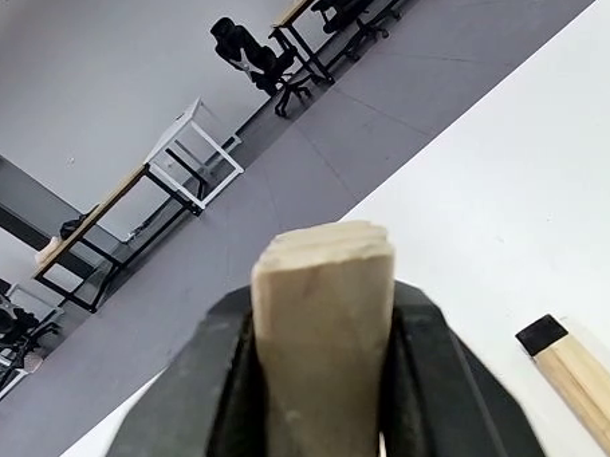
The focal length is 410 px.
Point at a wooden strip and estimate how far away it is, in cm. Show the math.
Pixel: (323, 279)
Opposite edges: (266, 377), (380, 377)
Span in pixels = 380 - 266 = 114 px
True span: about 2.0 cm
Distance from the camera = focal length * true span / span in pixels = 410 * 2.0 / 114 = 7.2 cm
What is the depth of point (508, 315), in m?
0.27
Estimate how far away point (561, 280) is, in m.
0.26
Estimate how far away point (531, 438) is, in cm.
5.6
